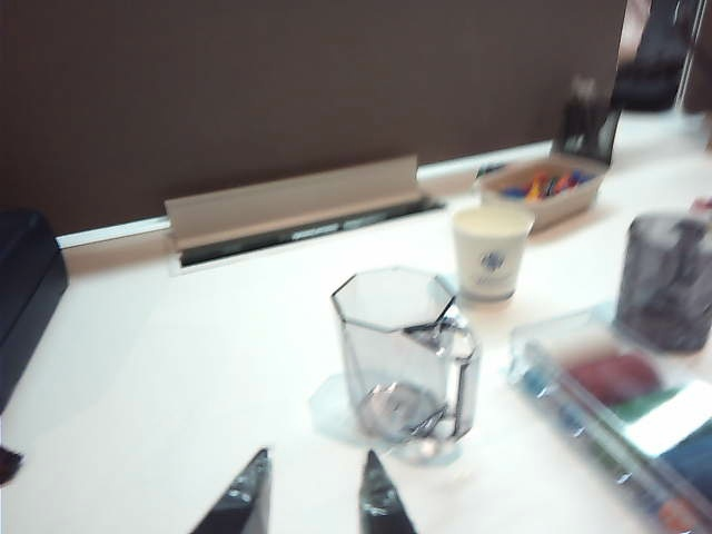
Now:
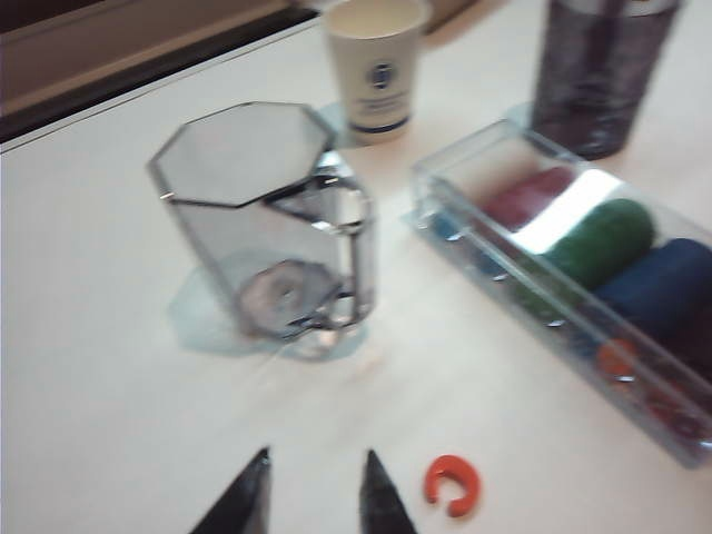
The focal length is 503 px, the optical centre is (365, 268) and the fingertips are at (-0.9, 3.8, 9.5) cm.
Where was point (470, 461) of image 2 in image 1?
out of view
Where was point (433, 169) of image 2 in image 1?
[528, 337]
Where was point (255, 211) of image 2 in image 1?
[397, 337]
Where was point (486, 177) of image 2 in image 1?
[573, 350]
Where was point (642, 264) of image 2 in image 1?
[704, 441]
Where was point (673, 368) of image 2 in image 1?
out of view
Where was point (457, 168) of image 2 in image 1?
[549, 339]
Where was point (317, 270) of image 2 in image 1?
[425, 396]
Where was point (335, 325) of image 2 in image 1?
[437, 438]
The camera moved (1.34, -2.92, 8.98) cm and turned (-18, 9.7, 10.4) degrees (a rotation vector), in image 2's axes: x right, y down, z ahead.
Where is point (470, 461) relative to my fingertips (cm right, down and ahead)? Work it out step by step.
Match in image 1: out of view, so can't triangulate
Depth ≈ 22.3 cm
Right of the camera = (x - centre x) · depth / focal length = (470 - 365) · 22.3 / 503 = 4.7 cm
Down from the camera = (y - centre y) · depth / focal length = (461 - 268) · 22.3 / 503 = 8.6 cm
From the fingertips = (right, down, depth) - fingertips = (4.7, 8.6, 22.3) - (-0.9, 3.8, 9.5) = (5.6, 4.8, 12.8) cm
Between the fingers? no
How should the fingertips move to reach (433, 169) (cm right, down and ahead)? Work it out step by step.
Match in image 1: (528, 337)
Lens distortion: small, but the shift is too small to rely on once the turn is undone
Depth ≈ 29.8 cm
Right of the camera = (x - centre x) · depth / focal length = (433 - 365) · 29.8 / 503 = 4.0 cm
Down from the camera = (y - centre y) · depth / focal length = (169 - 268) · 29.8 / 503 = -5.9 cm
From the fingertips = (right, down, depth) - fingertips = (4.0, -5.9, 29.8) - (-0.9, 3.8, 9.5) = (4.9, -9.7, 20.3) cm
Between the fingers? no
